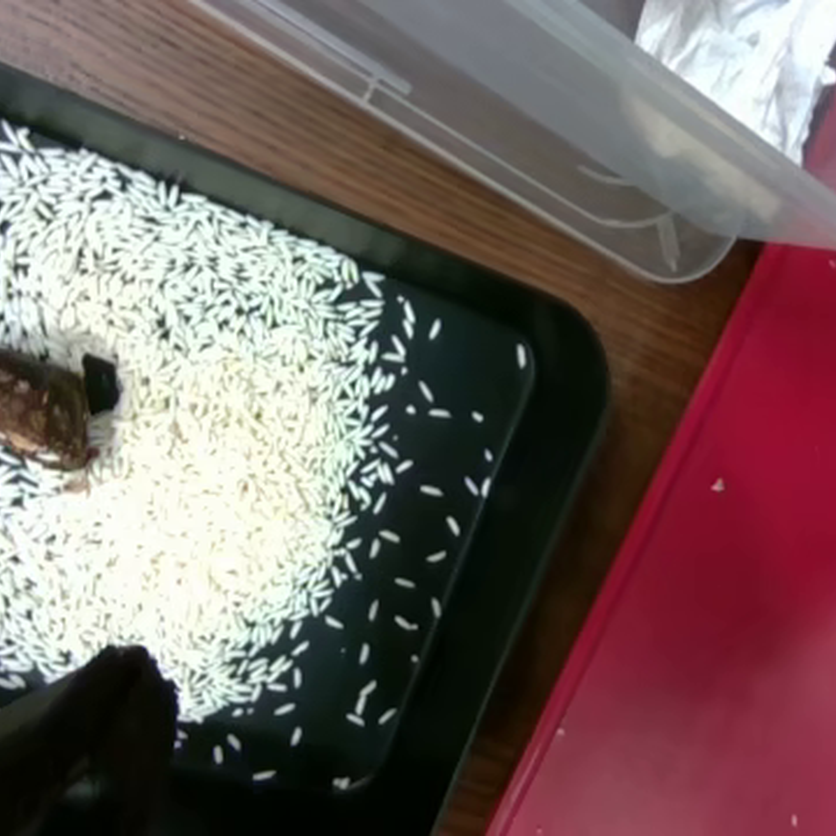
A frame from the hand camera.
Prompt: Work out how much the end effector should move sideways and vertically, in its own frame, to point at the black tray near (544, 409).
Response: 0.4 cm to the right, 2.8 cm down

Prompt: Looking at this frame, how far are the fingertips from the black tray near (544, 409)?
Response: 14.5 cm

